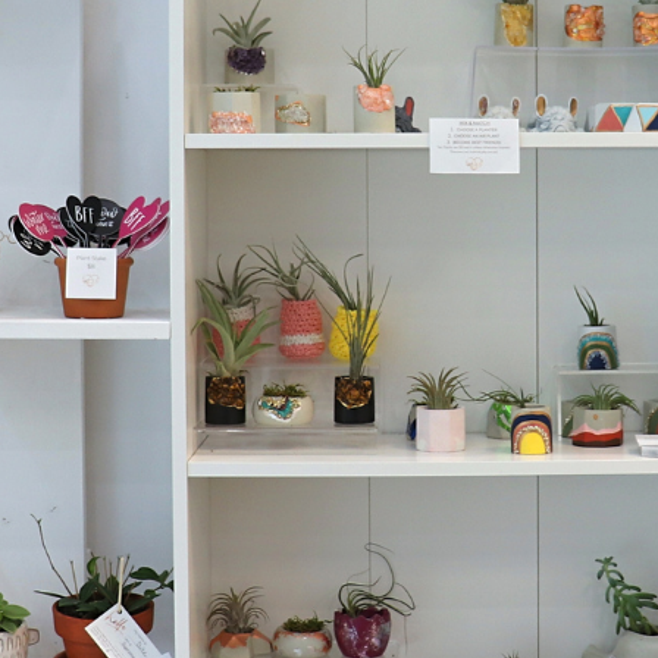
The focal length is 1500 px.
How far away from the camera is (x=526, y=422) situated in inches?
82.2

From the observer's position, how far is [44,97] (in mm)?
2266

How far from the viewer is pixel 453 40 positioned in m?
2.24

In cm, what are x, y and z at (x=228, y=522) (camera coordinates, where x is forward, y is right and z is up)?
(235, -15, -30)

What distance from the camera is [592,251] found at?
227cm

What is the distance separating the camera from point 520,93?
214cm

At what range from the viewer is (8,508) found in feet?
7.68

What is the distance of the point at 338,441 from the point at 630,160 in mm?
613

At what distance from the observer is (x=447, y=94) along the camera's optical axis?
7.38ft

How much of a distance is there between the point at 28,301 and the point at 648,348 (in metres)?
0.94

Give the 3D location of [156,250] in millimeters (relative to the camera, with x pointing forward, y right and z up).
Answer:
(2301, -260, 120)

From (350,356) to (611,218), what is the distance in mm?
452

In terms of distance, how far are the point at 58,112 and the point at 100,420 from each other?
48 centimetres

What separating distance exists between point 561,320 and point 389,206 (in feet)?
1.04

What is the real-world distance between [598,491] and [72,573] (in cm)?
81

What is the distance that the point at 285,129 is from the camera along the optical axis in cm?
214

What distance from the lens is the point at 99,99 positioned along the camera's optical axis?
2.31 m

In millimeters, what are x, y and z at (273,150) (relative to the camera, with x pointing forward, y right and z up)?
(2263, -82, 269)
